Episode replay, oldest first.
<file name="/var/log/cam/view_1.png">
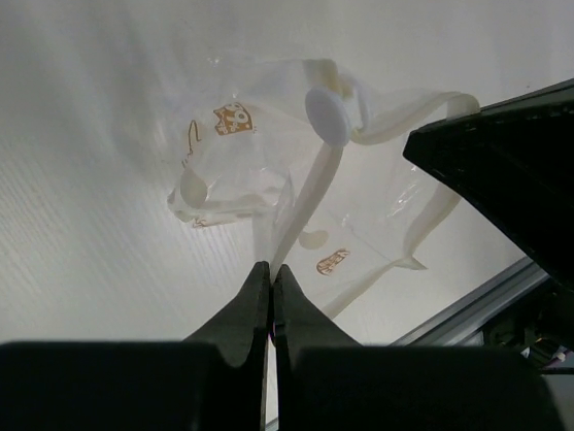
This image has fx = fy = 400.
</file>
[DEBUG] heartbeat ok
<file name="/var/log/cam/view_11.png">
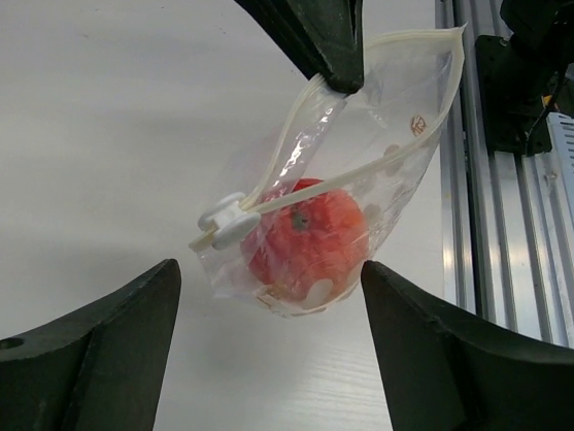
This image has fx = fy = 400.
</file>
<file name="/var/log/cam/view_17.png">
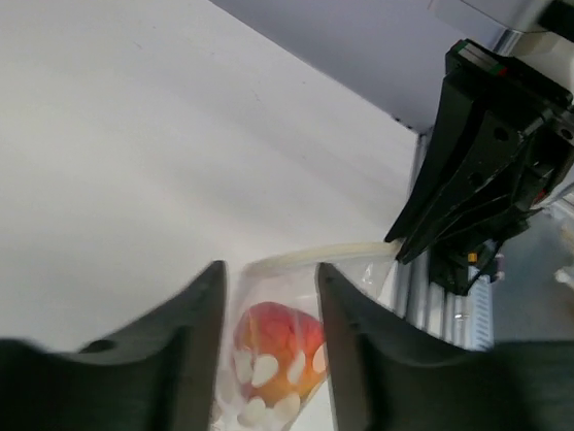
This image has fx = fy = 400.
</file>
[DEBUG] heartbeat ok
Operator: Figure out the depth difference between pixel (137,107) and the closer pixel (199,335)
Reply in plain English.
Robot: 0.435 m farther.
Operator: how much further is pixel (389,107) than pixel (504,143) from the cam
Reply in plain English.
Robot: That's about 0.665 m.
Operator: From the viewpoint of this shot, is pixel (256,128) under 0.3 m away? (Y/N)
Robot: N
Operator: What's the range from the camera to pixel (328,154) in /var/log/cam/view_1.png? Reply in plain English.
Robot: 0.308 m.
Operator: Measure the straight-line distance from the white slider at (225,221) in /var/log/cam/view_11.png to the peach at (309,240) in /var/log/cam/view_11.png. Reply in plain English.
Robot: Estimated: 0.049 m.
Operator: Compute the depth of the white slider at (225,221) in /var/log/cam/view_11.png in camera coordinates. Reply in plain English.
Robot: It's 0.133 m away.
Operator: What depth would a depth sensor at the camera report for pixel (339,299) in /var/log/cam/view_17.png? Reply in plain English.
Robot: Maybe 0.106 m.
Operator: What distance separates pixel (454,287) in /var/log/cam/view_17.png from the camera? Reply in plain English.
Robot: It's roughly 0.595 m from the lens.
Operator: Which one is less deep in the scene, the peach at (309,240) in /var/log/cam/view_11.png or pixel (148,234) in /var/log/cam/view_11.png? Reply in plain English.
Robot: The nearer one is the peach at (309,240) in /var/log/cam/view_11.png.
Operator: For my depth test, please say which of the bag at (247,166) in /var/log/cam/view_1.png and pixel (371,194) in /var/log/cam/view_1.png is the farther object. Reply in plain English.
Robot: I think pixel (371,194) in /var/log/cam/view_1.png.
